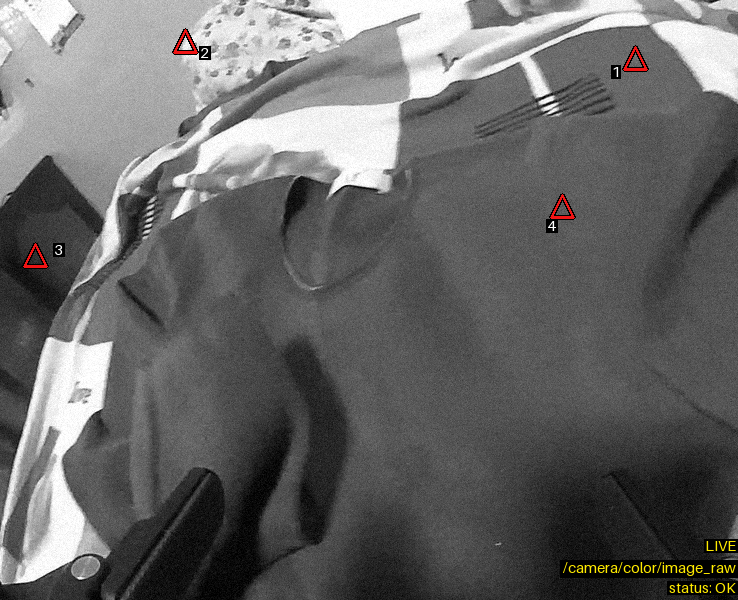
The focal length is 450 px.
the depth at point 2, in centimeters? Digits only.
84.3
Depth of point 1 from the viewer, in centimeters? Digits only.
26.7
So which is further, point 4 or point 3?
point 3
